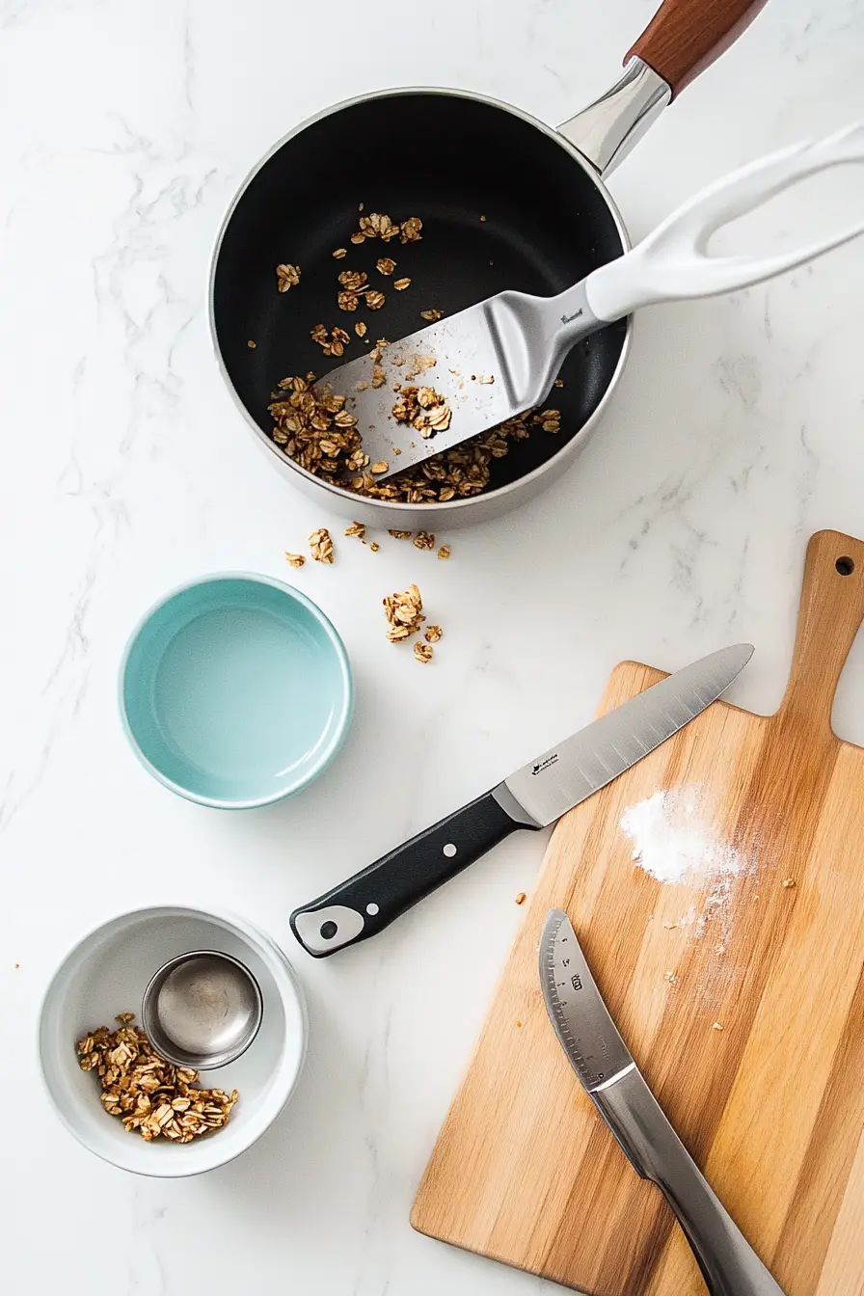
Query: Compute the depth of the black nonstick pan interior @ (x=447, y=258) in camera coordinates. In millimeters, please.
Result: That's 788 millimeters.
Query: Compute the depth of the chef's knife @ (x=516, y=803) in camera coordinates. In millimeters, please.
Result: That's 747 millimeters.
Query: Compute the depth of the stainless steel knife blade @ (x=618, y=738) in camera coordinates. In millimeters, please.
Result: That's 749 millimeters.
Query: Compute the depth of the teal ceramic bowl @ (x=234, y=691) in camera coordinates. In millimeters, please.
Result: That's 763 millimeters.
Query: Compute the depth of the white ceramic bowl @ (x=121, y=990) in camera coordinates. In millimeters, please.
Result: That's 750 millimeters.
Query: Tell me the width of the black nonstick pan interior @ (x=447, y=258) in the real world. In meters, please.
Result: I'd estimate 0.187 meters.
